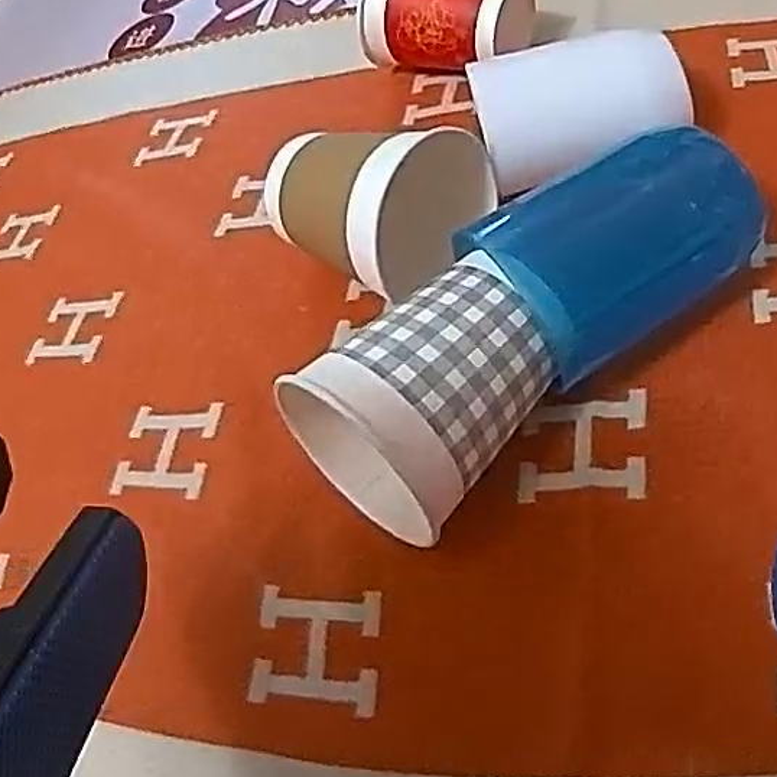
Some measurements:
Is the x-value of the blue cup at [621, 236] larger than that of the red cup at [438, 9] in the image?
Answer:
yes
If the photo were rotated 90 degrees clockwise, would the brown paper cup at [374, 207] appear above or below the white cup at [579, 101]?
Answer:
above
If the image were flipped only top to bottom, which side of the blue cup at [621, 236] would the red cup at [438, 9] be on, right or left?
Answer:
left
If this photo were turned upside down, would the white cup at [579, 101] show up to the left or right of the brown paper cup at [374, 207]?
Answer:
left
If depth is the z coordinate along the optical axis, pointing away from the lens, is the depth of the checked paper cup at [418, 377] lower than that of the red cup at [438, 9]?
Answer:
yes
Scanning upward from the bottom edge of the image, which of the white cup at [579, 101] or the checked paper cup at [418, 377] do you hit first?
Answer:
the checked paper cup
